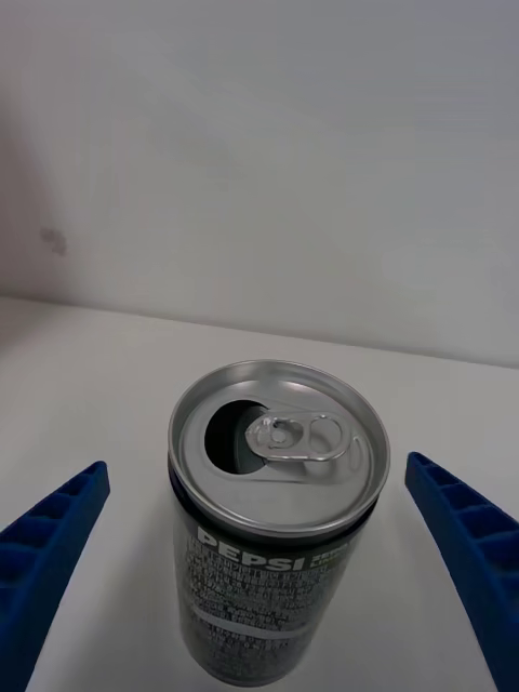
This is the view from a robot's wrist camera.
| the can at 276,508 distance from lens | 9cm |
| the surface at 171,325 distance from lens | 31cm |
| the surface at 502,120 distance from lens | 22cm |
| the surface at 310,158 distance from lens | 24cm |
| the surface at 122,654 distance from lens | 15cm |
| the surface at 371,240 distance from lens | 27cm |
